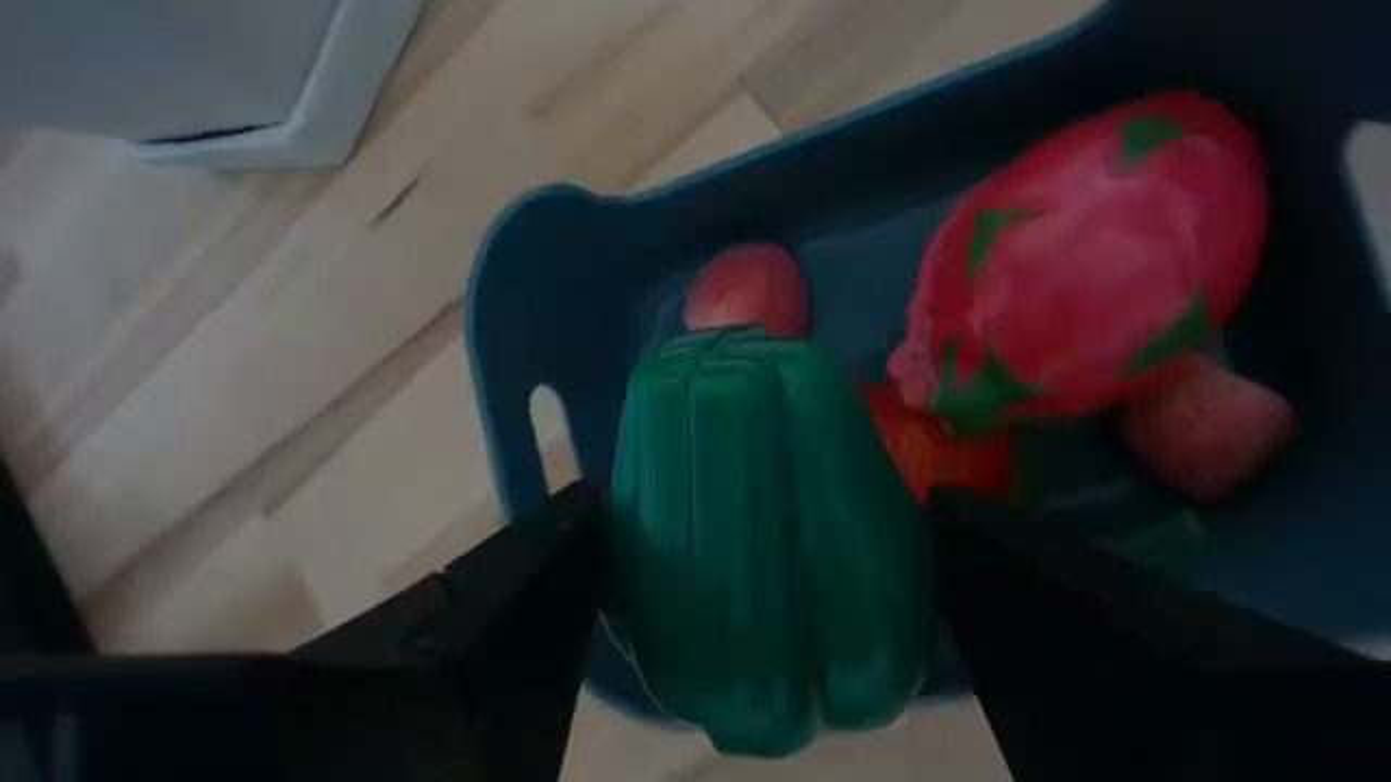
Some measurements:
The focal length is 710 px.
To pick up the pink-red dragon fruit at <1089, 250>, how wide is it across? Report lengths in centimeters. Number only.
4.6

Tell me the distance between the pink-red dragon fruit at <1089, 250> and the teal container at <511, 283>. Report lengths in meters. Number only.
0.105

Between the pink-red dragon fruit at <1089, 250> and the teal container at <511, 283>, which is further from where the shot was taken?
teal container

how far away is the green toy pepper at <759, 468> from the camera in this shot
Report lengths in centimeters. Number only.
8.4

